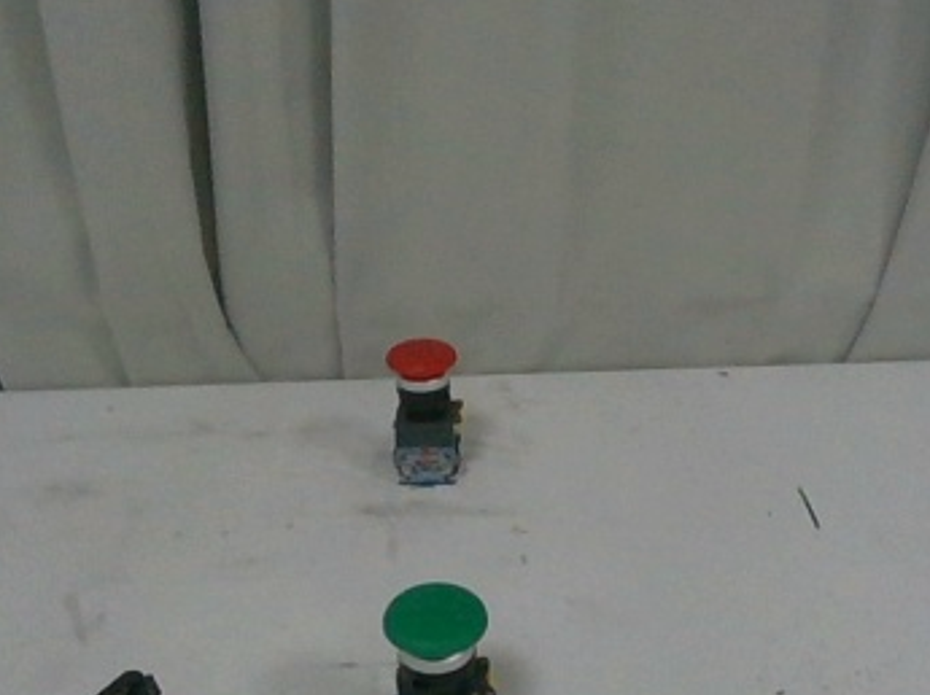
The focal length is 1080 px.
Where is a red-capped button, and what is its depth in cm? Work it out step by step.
Location: (421, 356)
Edge pixels: (386, 360), (456, 360)
Size in pixels = 456 - 386 = 70 px
Actual size ≈ 3.7 cm
Depth = focal length · actual size / size in pixels = 1080 · 3.7 / 70 = 57.1 cm
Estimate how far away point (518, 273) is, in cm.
65.8
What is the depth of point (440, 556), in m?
0.548
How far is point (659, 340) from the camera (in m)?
0.695
